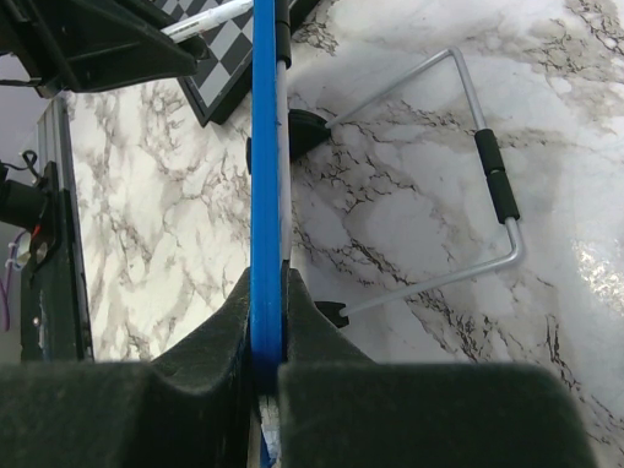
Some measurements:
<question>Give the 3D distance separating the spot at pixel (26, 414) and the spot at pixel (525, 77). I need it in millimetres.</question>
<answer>290 millimetres.</answer>
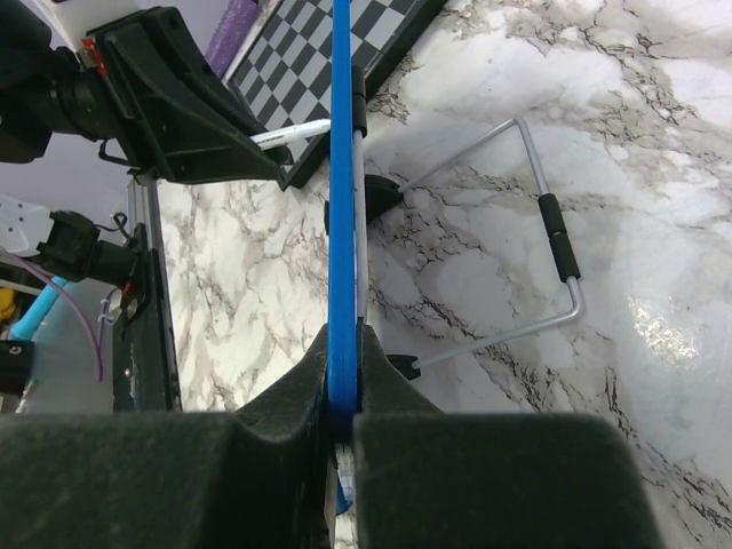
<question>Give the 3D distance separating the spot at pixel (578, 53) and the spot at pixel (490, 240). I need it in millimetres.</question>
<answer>135 millimetres.</answer>
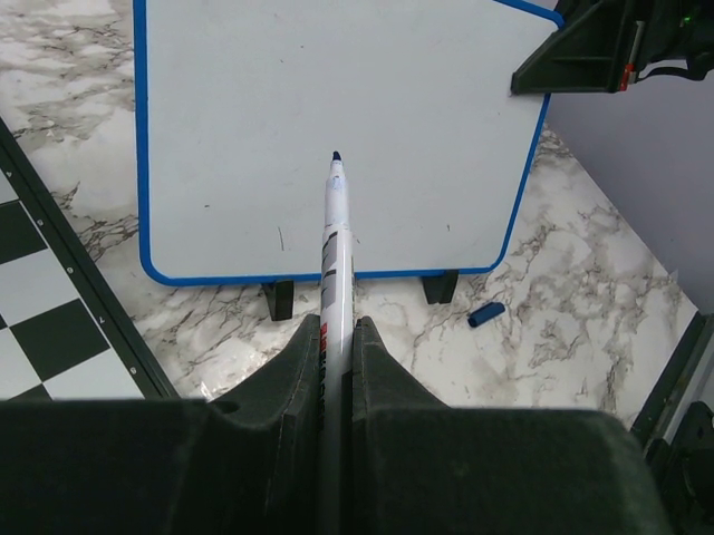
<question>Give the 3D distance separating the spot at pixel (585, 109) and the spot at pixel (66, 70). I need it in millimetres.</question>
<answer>630 millimetres.</answer>
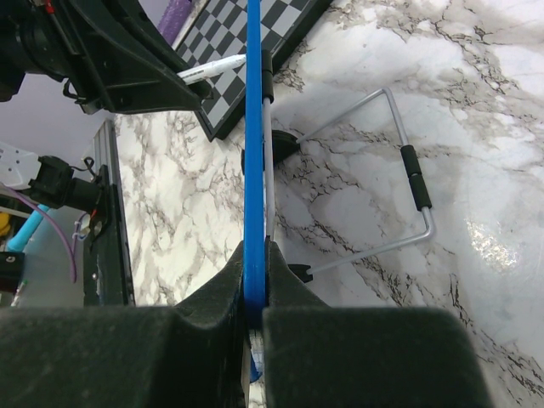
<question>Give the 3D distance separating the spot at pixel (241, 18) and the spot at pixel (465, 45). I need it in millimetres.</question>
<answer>343 millimetres.</answer>
